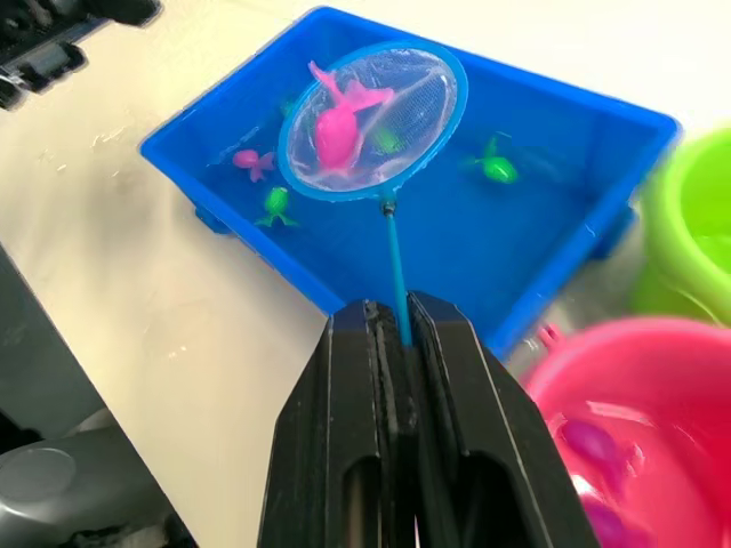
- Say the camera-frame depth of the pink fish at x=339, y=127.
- I'd estimate 17.8 cm.
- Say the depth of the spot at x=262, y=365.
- I'd estimate 28.7 cm.
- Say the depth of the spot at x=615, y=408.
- I'd estimate 20.4 cm.
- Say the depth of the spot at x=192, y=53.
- I'd estimate 50.4 cm.
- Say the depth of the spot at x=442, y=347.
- I'd estimate 6.7 cm.
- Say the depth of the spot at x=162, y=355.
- I'd estimate 31.4 cm.
